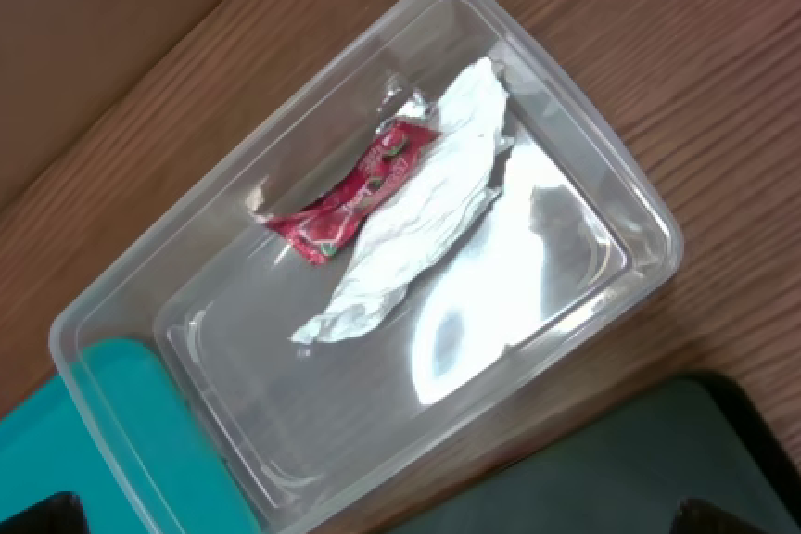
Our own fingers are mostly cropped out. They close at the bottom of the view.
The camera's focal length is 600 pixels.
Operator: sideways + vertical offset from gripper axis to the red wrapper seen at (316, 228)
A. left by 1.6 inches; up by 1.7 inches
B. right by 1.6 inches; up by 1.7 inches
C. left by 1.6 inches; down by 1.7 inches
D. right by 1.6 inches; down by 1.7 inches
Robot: C
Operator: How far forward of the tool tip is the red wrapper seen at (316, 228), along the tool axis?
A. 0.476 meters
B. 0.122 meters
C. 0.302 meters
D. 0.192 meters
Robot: C
